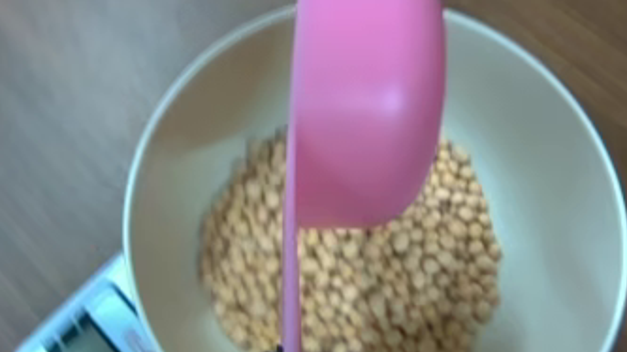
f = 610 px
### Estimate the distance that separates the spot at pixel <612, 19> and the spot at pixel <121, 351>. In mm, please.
320

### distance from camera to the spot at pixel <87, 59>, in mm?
337

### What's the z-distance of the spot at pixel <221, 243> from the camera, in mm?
247

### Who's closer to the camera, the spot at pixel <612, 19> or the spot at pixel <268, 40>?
spot at pixel <268, 40>

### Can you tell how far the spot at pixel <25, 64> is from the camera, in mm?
334

